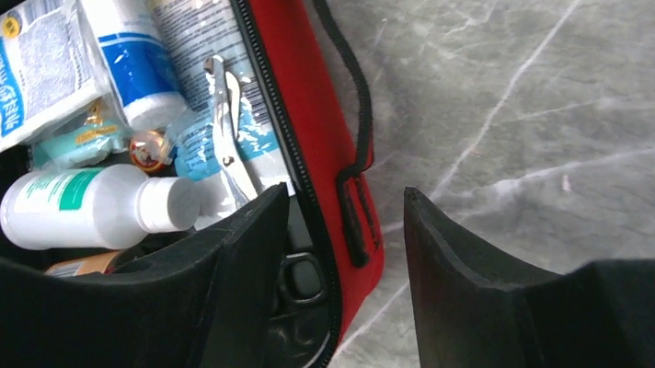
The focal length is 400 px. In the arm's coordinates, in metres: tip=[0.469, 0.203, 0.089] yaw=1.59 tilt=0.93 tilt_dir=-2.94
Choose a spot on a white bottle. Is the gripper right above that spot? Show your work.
White bottle: at (89, 207)
Where the gripper would land: (351, 193)
Error right in the picture ≈ -0.139 m
Error up in the picture ≈ -0.010 m
Picture right, in the arm's axes = (cos(yaw), sin(yaw)) = (cos(1.59), sin(1.59)) = (-0.019, 1.000)
Picture up, in the arm's axes = (-sin(yaw), cos(yaw)) = (-1.000, -0.019)
Move = error right × picture right + error up × picture up = -0.139 × (-0.019, 1.000) + (-0.010) × (-1.000, -0.019) = (0.013, -0.139) m
Goal = tip + move = (0.469, 0.203) + (0.013, -0.139) = (0.482, 0.064) m
Length of the move = √(0.013² + (-0.139)²) = 0.140 m
Lined up (within 0.02 m)? 0.140 ≥ 0.02, so no
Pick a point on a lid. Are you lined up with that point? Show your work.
Lid: at (168, 202)
Where the gripper would land: (351, 193)
Error right in the picture ≈ -0.100 m
Error up in the picture ≈ -0.008 m
Picture right, in the arm's axes = (cos(yaw), sin(yaw)) = (cos(1.59), sin(1.59)) = (-0.019, 1.000)
Picture up, in the arm's axes = (-sin(yaw), cos(yaw)) = (-1.000, -0.019)
Move = error right × picture right + error up × picture up = -0.100 × (-0.019, 1.000) + (-0.008) × (-1.000, -0.019) = (0.010, -0.100) m
Goal = tip + move = (0.469, 0.203) + (0.010, -0.100) = (0.479, 0.103) m
Length of the move = √(0.010² + (-0.100)²) = 0.100 m
Lined up (within 0.02 m)? 0.100 ≥ 0.02, so no
